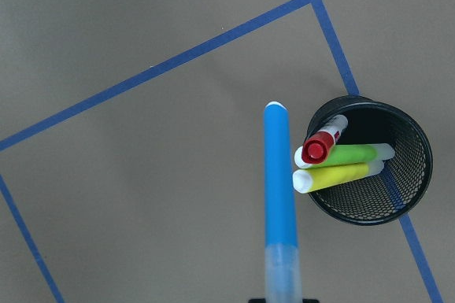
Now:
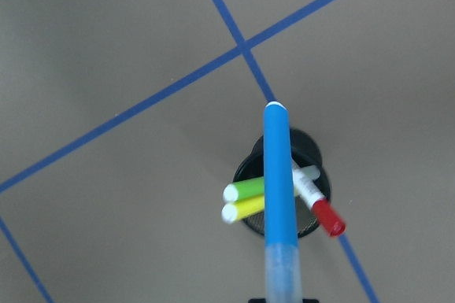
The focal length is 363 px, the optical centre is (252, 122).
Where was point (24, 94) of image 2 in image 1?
[45, 34]
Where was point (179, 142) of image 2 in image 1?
[224, 105]
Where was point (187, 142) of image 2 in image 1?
[233, 105]
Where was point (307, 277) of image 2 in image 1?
[359, 279]
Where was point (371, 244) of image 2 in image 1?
[442, 245]
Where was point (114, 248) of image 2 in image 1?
[132, 225]
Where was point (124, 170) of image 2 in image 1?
[154, 133]
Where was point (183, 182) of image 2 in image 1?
[223, 152]
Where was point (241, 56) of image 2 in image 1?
[309, 5]
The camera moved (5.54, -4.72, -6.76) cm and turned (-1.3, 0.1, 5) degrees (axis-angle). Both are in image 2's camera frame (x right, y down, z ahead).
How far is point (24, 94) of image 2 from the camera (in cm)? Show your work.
Same point in image 1: (45, 34)
Lens distortion: small
Corrected for the turn = (45, 34) rotated by (1.3, -0.1, -5) degrees = (36, 44)
Parallax in y = 44 - 94 = -50 px
Pixels from centre = 44 - 122 = -78 px
Depth = (focal length × move down - pixels from centre × move ahead) / parallax = (363 × (-4.72) - (-78) × (-6.76)) / (-50) = (-1713.36 - 527.28) / (-50) = -2240.64 / (-50) = 44.8 cm
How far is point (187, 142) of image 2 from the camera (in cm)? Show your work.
Same point in image 1: (233, 105)
Lens distortion: small
Corrected for the turn = (233, 105) rotated by (1.3, -0.1, -5) degrees = (231, 98)
Parallax in x = 231 - 187 = 44 px
Pixels from centre = 231 - 252 = -21 px
Depth = (focal length × move right - pixels from centre × move ahead) / parallax = (363 × 5.54 - (-21) × (-6.76)) / 44 = (2011.02 - 141.96) / 44 = 1869.06 / 44 = 42.5 cm
